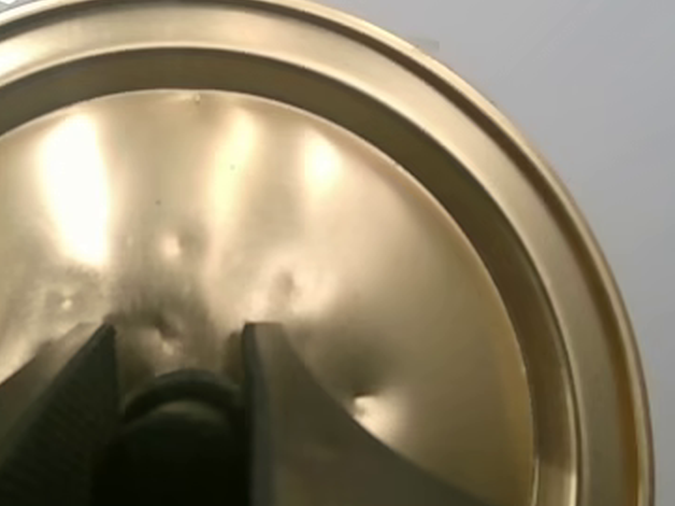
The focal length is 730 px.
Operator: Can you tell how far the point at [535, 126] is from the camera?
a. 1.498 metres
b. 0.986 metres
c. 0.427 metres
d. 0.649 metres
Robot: c
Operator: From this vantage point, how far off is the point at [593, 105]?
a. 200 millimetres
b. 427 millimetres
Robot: b
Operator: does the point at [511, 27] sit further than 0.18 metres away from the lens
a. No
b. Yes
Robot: b
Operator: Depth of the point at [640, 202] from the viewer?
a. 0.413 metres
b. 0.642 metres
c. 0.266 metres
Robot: a
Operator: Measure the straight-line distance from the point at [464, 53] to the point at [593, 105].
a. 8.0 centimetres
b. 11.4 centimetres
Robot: a
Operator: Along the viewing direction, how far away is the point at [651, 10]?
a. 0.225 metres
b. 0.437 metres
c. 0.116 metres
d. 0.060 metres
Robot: b
